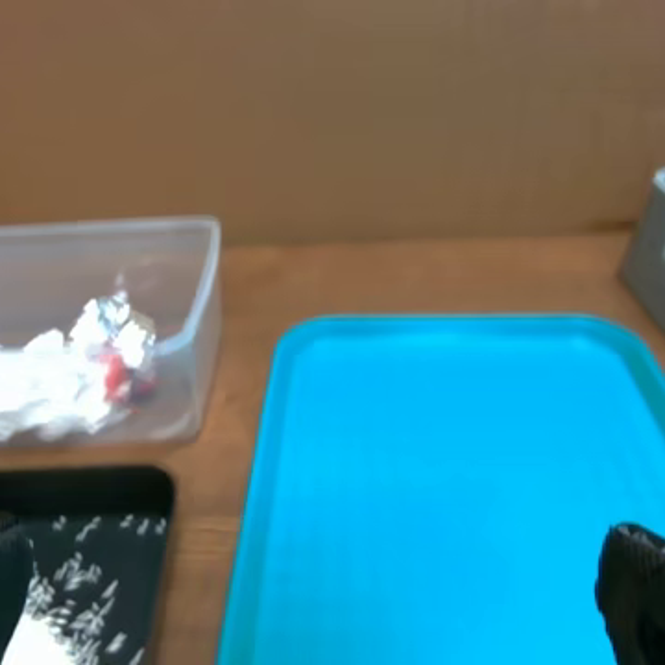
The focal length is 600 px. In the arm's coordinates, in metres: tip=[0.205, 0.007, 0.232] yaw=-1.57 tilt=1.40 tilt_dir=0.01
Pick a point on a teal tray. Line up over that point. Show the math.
Teal tray: pixel (471, 436)
Going straight down, the gripper lands: below the image
Offset right in the image ~ 0.106 m
Offset up in the image ~ 0.253 m
Image right, in the arm's axes = (cos(yaw), sin(yaw)) = (cos(-1.57), sin(-1.57)) = (0.001, -1.000)
Image up, in the arm's axes = (-sin(yaw), cos(yaw)) = (1.000, 0.001)
Move = offset right * image right + offset up * image up = 0.106 * (0.001, -1.000) + 0.253 * (1.000, 0.001) = (0.253, -0.106) m
Target = tip + move = (0.205, 0.007) + (0.253, -0.106) = (0.458, -0.099) m
Length of the move = sqrt(0.253**2 + (-0.106)**2) = 0.274 m
Lined up before moving (within 0.02 m)? 0.274 >= 0.02, so no
